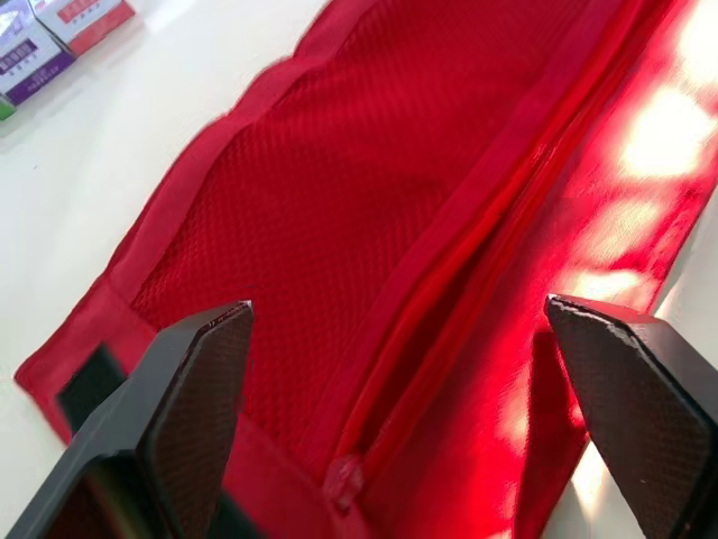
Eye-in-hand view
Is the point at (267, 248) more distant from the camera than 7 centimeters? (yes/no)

yes

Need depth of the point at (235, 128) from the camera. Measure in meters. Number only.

0.170

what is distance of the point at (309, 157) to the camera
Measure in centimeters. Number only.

15.0

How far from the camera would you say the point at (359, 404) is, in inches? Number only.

3.8

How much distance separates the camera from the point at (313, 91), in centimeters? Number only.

16.7

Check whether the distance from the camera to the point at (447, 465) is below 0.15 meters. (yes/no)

yes

